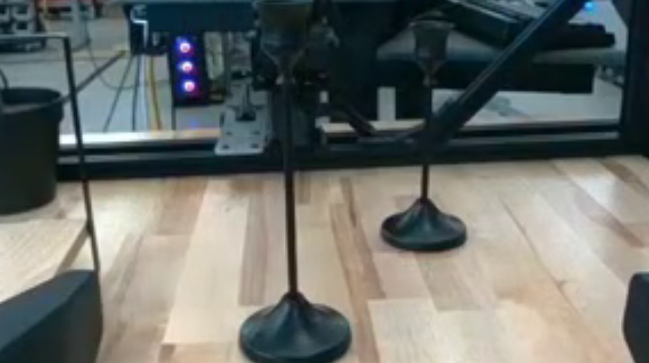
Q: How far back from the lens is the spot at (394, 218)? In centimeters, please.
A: Roughly 57.1 cm from the viewpoint.
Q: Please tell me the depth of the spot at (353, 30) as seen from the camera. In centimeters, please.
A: It's roughly 91.0 cm from the lens.
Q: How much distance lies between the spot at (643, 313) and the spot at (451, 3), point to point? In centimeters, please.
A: ~93.4 cm
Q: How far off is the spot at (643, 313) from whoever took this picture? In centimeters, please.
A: It's roughly 10.5 cm from the lens.
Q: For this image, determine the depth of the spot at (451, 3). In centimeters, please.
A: Estimated at 99.4 cm.
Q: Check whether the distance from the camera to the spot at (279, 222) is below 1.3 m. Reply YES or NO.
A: YES
